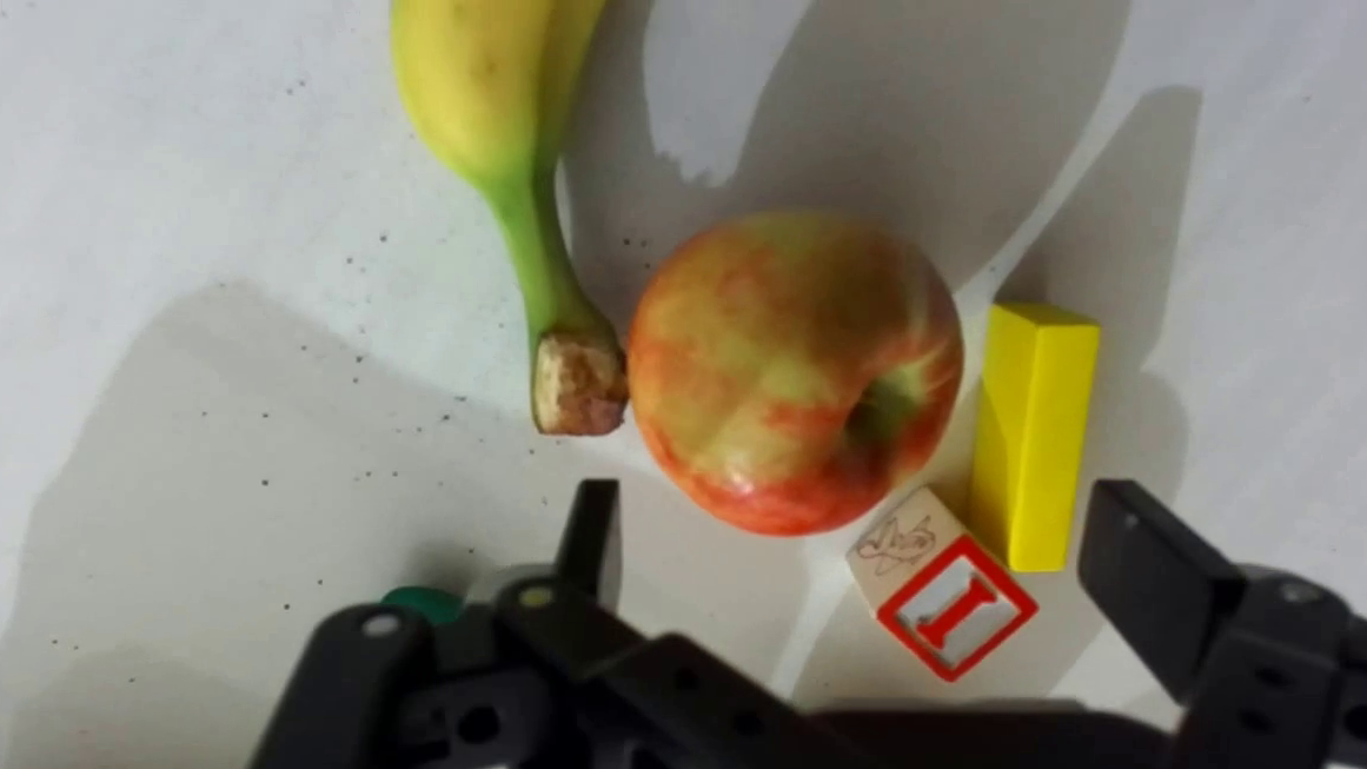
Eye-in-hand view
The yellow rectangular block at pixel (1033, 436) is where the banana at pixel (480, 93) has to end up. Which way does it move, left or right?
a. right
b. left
a. right
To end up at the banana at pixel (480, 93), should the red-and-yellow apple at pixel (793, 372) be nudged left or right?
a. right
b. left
b. left
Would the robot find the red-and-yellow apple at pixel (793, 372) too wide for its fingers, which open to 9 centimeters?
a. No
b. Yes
a. No
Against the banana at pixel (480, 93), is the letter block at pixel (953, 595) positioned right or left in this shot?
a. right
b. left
a. right
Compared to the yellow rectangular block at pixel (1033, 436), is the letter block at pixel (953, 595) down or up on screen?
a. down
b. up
a. down
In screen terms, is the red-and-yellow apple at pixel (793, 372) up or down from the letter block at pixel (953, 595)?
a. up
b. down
a. up
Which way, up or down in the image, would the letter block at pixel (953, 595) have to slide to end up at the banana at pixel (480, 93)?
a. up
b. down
a. up
